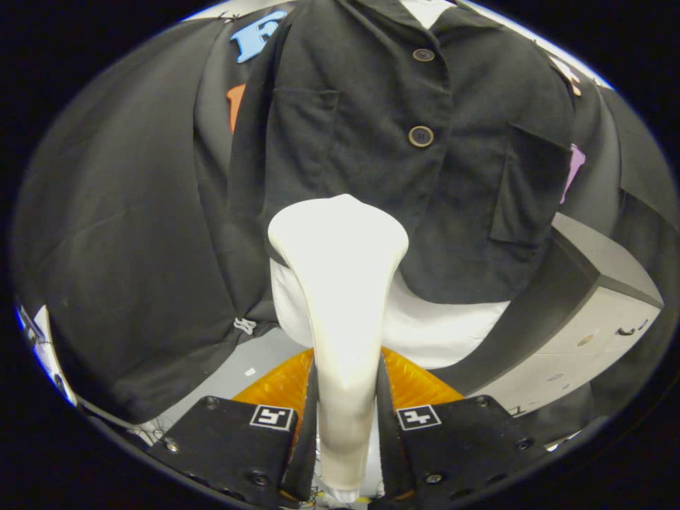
Input: please estimate depth for the spot at <176, 278>
Output: about 814mm
Input: I'm wondering how far the spot at <176, 278> is from the spot at <338, 105>.
Output: about 1004mm
Input: Please tell me whether the spot at <462, 341> or the spot at <338, 105> is farther from the camera.
Output: the spot at <462, 341>
